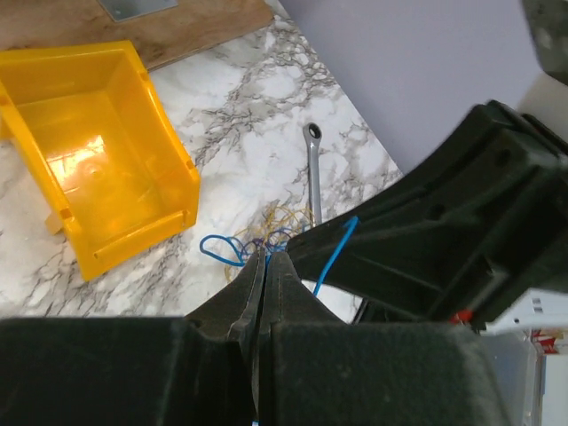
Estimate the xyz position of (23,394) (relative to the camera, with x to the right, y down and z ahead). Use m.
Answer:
(-0.022, 0.015, 0.029)

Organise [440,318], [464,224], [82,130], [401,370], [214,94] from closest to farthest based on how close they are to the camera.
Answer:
[401,370] → [464,224] → [440,318] → [82,130] → [214,94]

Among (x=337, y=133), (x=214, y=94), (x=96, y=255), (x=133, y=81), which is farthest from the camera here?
(x=337, y=133)

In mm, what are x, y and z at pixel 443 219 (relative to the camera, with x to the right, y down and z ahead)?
(67, 1, 147)

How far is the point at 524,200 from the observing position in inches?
5.23

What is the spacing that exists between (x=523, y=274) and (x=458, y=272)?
0.082 feet

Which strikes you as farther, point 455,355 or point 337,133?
point 337,133

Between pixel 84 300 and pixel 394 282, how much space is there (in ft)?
0.920

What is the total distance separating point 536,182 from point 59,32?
43.3 centimetres

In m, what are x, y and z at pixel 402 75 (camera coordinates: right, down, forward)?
(0.207, -0.252, 0.616)

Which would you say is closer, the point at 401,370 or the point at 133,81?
the point at 401,370

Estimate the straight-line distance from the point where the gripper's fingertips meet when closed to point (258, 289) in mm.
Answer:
49

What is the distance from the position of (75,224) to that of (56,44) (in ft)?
0.701

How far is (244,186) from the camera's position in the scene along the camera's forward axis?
0.460m

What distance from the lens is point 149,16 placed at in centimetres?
42.3

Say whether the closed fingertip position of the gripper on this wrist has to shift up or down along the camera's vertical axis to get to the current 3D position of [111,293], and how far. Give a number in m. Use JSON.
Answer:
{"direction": "down", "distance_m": 0.054}

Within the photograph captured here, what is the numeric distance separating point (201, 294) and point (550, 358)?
1.000 m

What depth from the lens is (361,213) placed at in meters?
0.174

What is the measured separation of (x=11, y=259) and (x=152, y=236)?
0.114 metres

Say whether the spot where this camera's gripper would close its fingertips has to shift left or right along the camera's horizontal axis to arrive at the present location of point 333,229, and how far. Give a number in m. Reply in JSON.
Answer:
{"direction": "right", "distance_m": 0.030}

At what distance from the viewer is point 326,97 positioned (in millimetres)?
620

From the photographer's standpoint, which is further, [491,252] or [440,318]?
[440,318]

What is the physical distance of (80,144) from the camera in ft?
1.115

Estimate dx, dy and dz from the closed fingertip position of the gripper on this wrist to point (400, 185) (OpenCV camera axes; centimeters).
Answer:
(6.3, -3.4, 2.3)

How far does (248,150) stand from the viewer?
18.88 inches

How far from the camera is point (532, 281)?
14.7 centimetres

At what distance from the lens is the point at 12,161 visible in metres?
0.311
